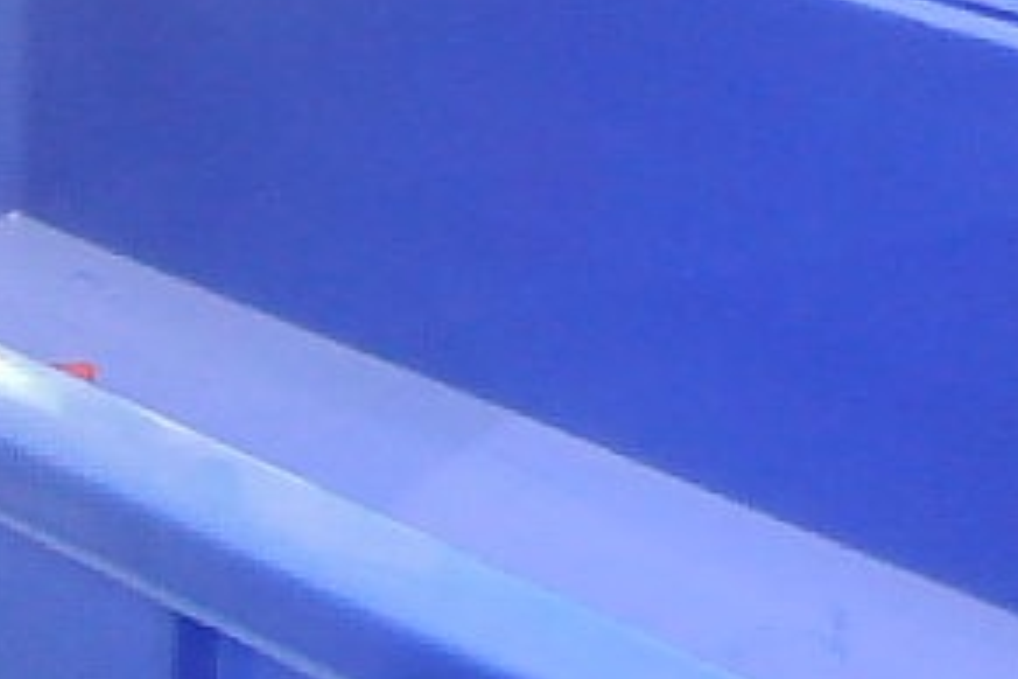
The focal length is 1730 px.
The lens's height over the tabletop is 27.1 centimetres.
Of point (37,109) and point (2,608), point (37,109) is lower.
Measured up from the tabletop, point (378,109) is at 8.3 centimetres.
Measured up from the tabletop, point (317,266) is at 2.0 centimetres.
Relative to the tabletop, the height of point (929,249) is 10.1 centimetres.
